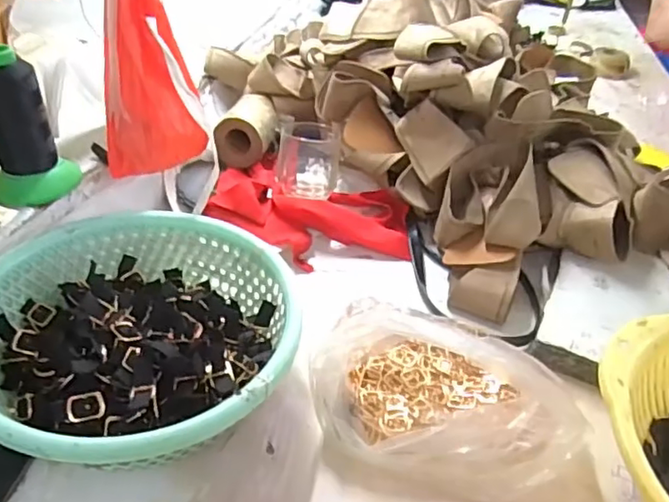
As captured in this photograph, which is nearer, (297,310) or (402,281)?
(297,310)

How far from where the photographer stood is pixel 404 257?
72.3 centimetres

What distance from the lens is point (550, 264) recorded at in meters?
0.718

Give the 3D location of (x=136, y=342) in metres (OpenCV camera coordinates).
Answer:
(-0.158, 0.073, 0.476)

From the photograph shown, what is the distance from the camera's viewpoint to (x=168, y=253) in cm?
61.2

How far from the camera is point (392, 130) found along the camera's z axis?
757mm

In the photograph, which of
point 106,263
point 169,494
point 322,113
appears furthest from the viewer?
point 322,113

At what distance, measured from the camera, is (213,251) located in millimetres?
599

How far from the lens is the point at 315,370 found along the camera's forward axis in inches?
19.94

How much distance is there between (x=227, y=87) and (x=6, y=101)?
416 mm

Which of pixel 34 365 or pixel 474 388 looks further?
pixel 474 388

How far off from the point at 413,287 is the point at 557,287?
152 mm

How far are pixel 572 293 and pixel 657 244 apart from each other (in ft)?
0.426

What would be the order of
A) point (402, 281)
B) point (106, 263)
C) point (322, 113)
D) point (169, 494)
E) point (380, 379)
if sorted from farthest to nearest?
point (322, 113), point (402, 281), point (106, 263), point (380, 379), point (169, 494)

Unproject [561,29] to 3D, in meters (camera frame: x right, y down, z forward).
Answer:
(0.511, -0.497, 1.401)

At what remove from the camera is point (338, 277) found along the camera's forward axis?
688mm

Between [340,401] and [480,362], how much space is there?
11.7 centimetres

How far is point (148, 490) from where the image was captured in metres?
0.459

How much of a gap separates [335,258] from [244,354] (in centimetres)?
24.4

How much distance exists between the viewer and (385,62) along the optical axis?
776mm

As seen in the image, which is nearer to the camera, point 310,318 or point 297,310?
point 297,310

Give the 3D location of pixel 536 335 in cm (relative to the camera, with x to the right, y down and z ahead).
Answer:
(19.4, 8.2, 58.8)

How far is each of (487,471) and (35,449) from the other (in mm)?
332
